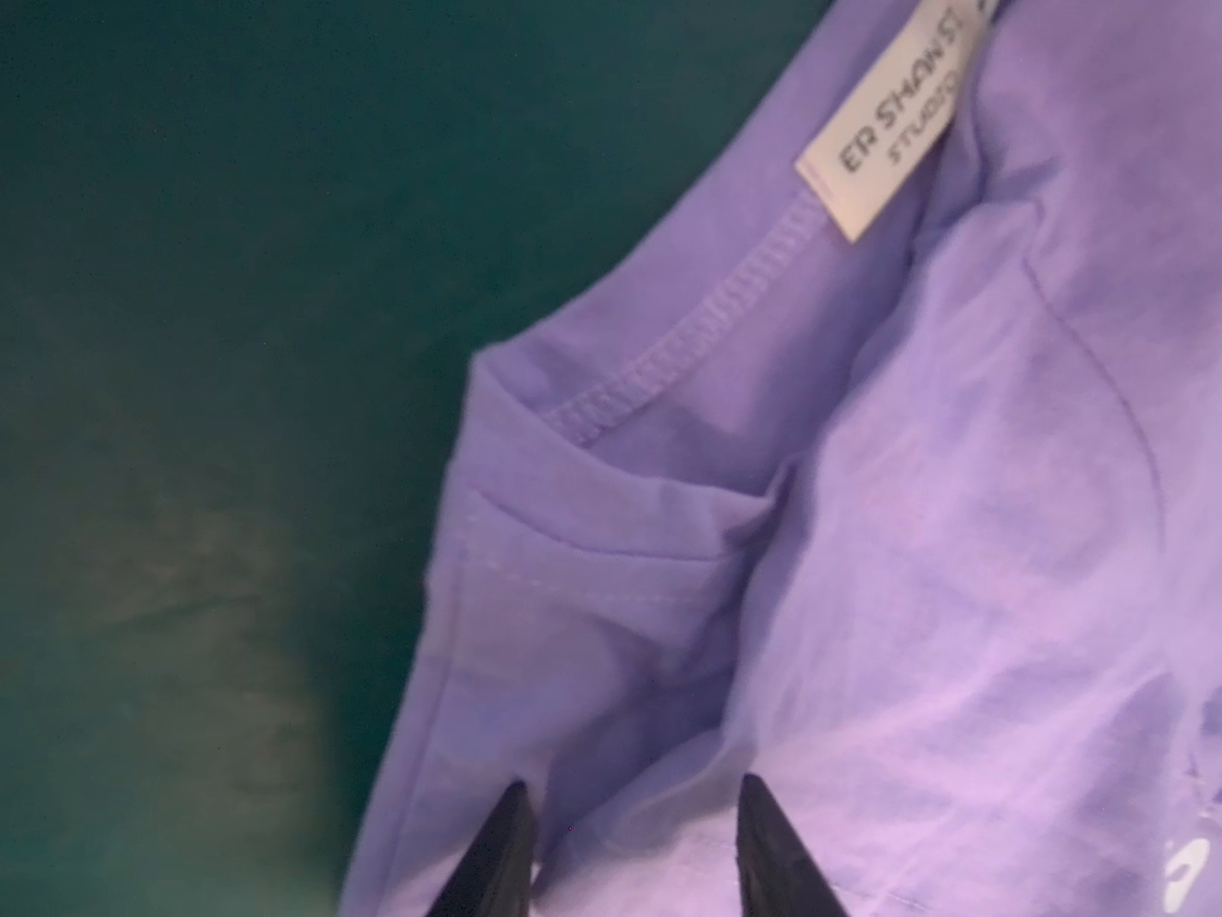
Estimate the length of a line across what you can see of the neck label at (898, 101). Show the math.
Actual size ≈ 1.6 cm
Opposite edges: (865, 75), (941, 134)
Apparent size = sqrt((941 - 865)^2 + (134 - 75)^2) = 96 px
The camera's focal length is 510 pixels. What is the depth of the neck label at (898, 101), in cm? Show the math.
Distance from the camera = focal length * actual size / apparent size = 510 * 1.6 / 96 = 8.5 cm
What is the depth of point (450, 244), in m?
0.075
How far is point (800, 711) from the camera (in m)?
0.097
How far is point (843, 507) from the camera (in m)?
0.089
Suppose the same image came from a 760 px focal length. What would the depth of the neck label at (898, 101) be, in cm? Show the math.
Distance from the camera = focal length * actual size / apparent size = 760 * 1.6 / 96 = 12.7 cm
